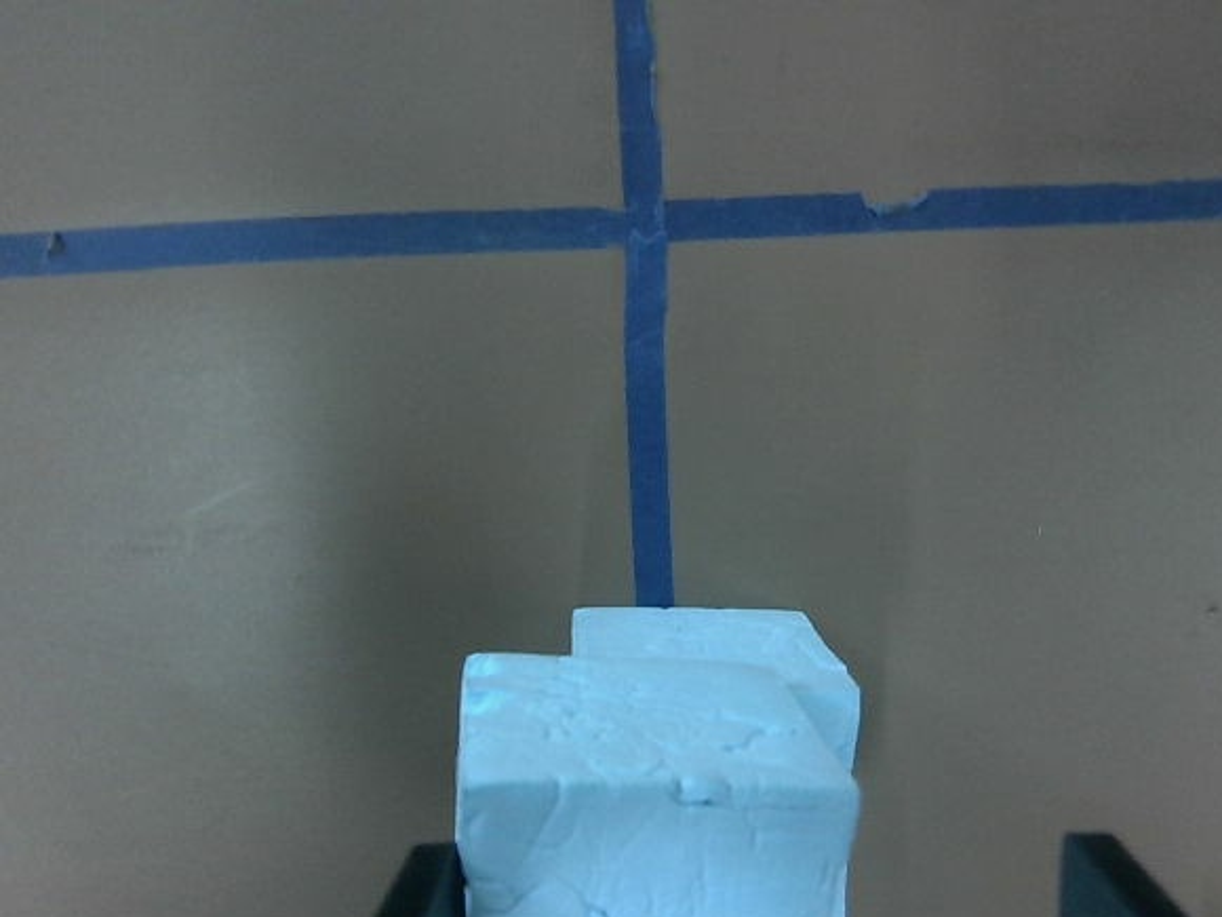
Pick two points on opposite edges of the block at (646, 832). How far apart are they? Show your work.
Actual span ≈ 6.0 cm
Opposite edges: (458, 832), (852, 832)
Apparent span = 852 - 458 = 394 px
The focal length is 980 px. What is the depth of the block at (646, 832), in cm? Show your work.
Distance = focal length × actual span / apparent span = 980 × 6.0 / 394 = 14.9 cm
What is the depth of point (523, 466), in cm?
24.6
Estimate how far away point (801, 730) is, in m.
0.17
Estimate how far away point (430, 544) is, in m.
0.25
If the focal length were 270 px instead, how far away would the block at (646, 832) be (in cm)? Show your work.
Distance = focal length × actual span / apparent span = 270 × 6.0 / 394 = 4.1 cm
